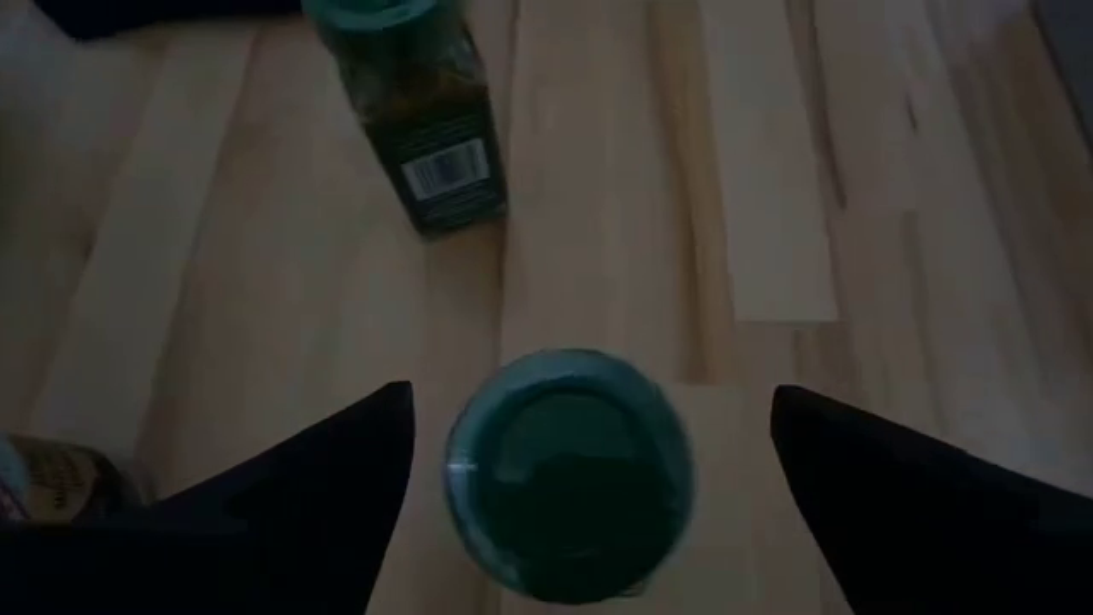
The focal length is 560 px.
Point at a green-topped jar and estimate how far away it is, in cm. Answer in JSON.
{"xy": [400, 43], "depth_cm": 15.0}
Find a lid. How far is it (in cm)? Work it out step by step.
Position in the image: (567, 472)
Endpoints: (449, 488), (690, 464)
Size in pixels = sqrt((690 - 449)^2 + (488 - 464)^2) = 242 px
Actual size ≈ 4.3 cm
Depth = focal length * actual size / size in pixels = 560 * 4.3 / 242 = 10.0 cm
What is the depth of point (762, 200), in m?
0.241
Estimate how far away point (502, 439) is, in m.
0.102
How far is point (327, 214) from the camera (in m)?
0.248
